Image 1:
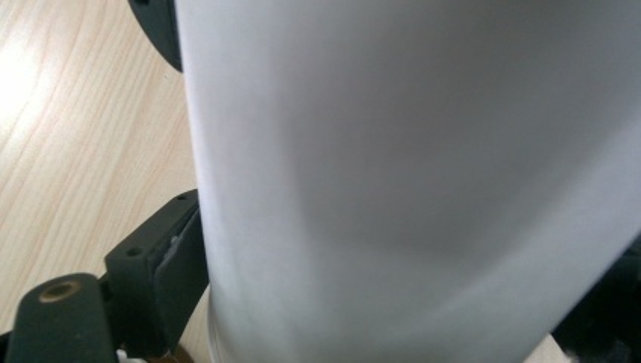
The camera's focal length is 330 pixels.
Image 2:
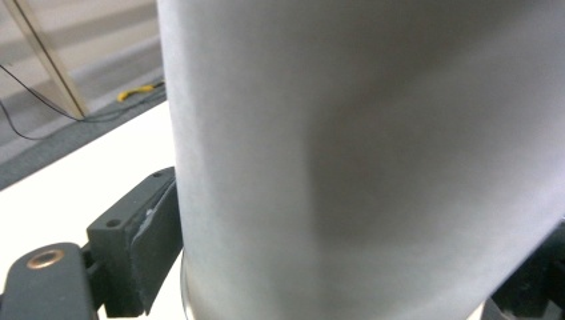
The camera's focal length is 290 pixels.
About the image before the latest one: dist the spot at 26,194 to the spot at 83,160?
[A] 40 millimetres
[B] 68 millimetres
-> A
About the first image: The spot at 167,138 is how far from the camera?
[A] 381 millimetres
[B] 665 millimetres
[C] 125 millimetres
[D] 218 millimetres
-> D
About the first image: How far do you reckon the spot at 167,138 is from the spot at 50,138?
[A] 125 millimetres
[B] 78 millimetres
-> B
